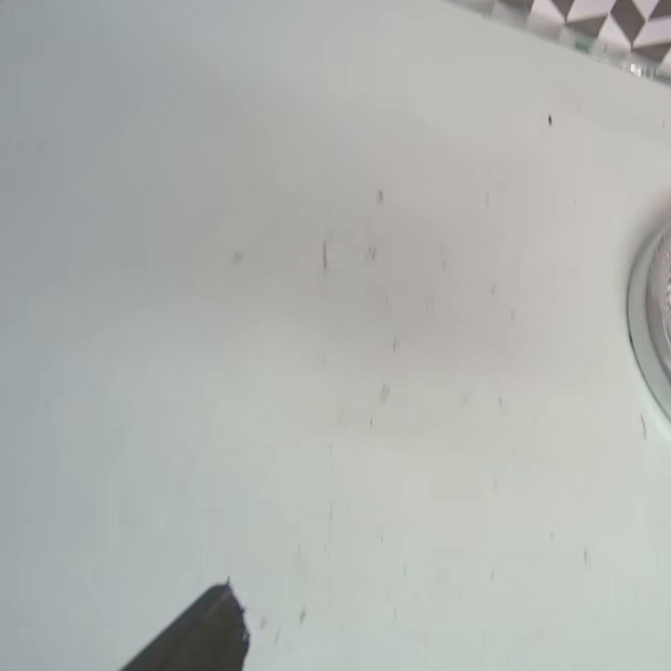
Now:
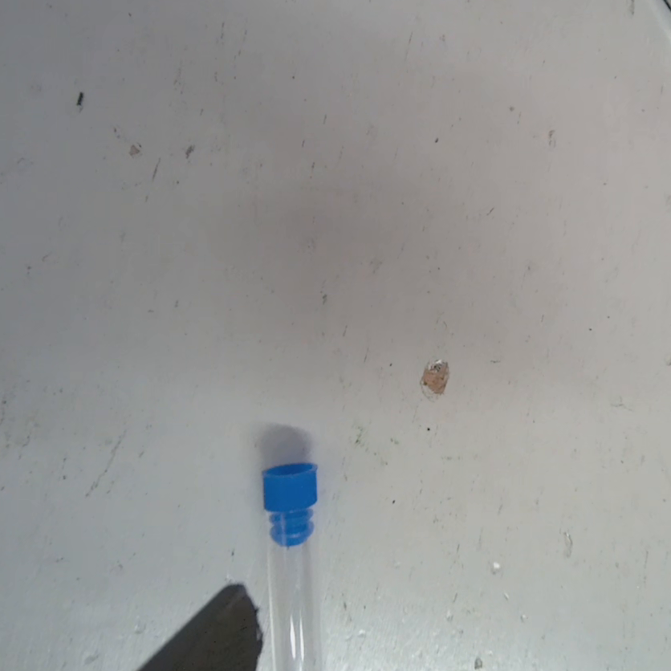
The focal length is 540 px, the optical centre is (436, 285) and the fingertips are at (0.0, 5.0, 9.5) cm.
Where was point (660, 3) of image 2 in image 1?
[665, 420]
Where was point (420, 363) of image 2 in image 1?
out of view
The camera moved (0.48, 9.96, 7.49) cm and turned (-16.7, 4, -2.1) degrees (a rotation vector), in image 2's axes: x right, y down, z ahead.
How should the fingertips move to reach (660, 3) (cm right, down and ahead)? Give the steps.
In image 1: (665, 420)
Lens distortion: small, but non-square pixels can throw off triangulation
Depth ≈ 23.4 cm
Right of the camera ≈ 9.7 cm
Down from the camera ≈ -11.5 cm
From the fingertips = (right, down, depth) - fingertips = (9.7, -11.5, 23.4) - (0.0, 5.0, 9.5) = (9.7, -16.5, 13.9) cm
Is that point where the fingertips would close? no
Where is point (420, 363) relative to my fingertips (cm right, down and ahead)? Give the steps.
In image 1: out of view, so can't triangulate
Depth ≈ 19.3 cm
Right of the camera ≈ -0.6 cm
Down from the camera ≈ 2.6 cm
From the fingertips = (right, down, depth) - fingertips = (-0.6, 2.6, 19.3) - (0.0, 5.0, 9.5) = (-0.6, -2.4, 9.8) cm
Is that point where the fingertips would close? no
